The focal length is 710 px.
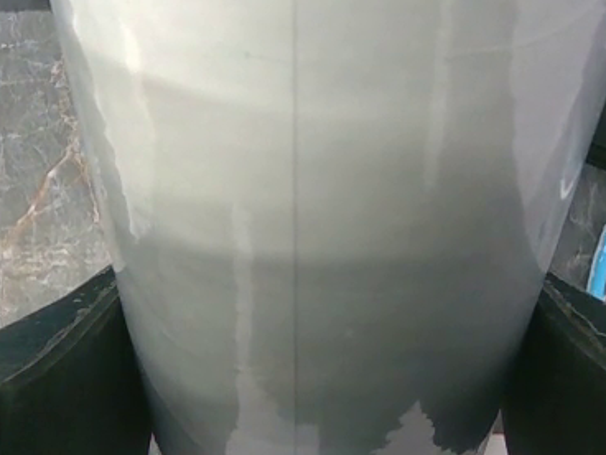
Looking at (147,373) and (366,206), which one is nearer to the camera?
(366,206)

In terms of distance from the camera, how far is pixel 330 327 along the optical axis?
80 mm

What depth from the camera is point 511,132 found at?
6.6 centimetres

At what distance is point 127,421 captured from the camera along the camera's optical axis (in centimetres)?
11.4

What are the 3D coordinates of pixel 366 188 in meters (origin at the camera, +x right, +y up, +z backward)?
(0.006, 0.004, -0.066)

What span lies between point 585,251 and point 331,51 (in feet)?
1.012

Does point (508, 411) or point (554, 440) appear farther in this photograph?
point (508, 411)

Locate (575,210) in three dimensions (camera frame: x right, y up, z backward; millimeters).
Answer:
(129, 8, -331)

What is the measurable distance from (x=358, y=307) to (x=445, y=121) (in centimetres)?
2.5

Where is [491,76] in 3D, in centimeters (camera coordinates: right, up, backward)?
(1.6, 1.3, -6.0)

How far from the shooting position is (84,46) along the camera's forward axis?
0.221ft

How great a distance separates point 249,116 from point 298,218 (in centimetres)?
1.2

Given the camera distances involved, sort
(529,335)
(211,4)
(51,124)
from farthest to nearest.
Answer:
1. (51,124)
2. (529,335)
3. (211,4)

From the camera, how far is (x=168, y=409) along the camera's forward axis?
109 mm

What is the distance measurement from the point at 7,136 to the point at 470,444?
0.266 m

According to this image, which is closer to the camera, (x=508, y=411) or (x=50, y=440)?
(x=50, y=440)

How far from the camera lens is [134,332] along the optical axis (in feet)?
0.345

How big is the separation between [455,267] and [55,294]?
28.1 cm

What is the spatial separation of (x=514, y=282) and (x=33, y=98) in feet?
0.910

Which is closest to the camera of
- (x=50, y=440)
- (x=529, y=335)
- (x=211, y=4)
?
(x=211, y=4)

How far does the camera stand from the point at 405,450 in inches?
4.10

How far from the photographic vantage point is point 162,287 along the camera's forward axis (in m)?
0.086

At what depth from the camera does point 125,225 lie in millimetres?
83
